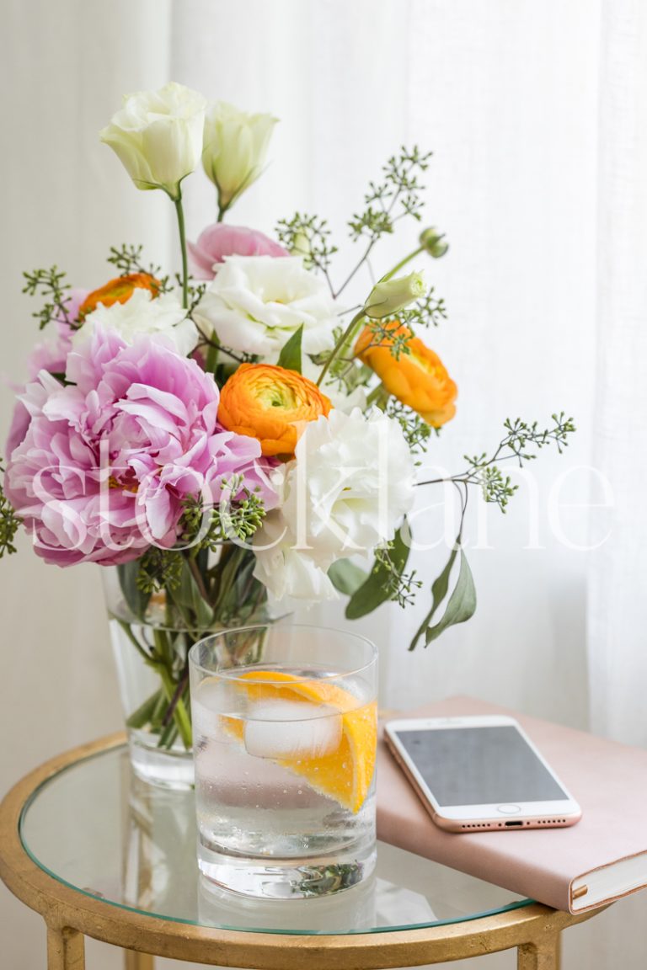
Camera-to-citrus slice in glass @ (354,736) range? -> around 729 millimeters
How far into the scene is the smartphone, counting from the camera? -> around 797 millimeters
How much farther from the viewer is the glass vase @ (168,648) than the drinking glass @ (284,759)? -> around 126 millimeters
